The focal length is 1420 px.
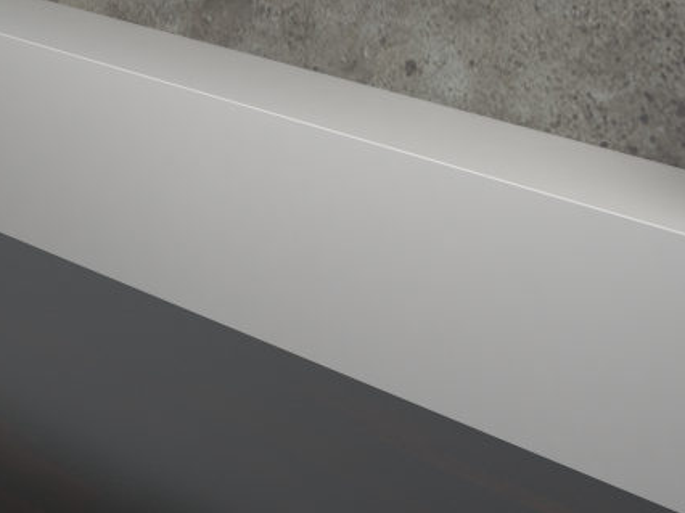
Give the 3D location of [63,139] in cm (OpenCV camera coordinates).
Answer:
(-50, -21, 253)

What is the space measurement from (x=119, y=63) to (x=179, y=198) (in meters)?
0.26

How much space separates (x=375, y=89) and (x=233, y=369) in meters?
0.55

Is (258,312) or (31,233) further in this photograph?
(31,233)

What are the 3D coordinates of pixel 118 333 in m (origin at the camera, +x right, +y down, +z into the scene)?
(-0.37, 0.13, 2.35)

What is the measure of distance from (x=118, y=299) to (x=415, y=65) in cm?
65

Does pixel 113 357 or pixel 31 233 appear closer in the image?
pixel 113 357

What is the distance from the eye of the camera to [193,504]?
192 centimetres

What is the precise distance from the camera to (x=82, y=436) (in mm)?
2034

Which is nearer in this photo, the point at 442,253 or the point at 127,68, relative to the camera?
the point at 442,253

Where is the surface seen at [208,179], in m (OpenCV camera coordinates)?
(-0.22, -0.13, 2.37)

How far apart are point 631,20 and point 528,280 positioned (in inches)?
17.5

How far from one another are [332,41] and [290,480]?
840 mm

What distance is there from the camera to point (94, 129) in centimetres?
248

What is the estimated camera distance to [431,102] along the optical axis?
2.42 meters

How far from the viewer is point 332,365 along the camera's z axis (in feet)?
7.63

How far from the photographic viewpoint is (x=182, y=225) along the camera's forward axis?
243cm

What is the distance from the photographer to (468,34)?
2.35 meters

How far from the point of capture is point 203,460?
202cm

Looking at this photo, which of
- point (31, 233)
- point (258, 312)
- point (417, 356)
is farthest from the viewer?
point (31, 233)

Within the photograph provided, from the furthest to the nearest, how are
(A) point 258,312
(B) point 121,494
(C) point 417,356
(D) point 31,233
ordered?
(D) point 31,233 > (A) point 258,312 > (C) point 417,356 > (B) point 121,494

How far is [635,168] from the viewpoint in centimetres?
220

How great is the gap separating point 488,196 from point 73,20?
103 centimetres
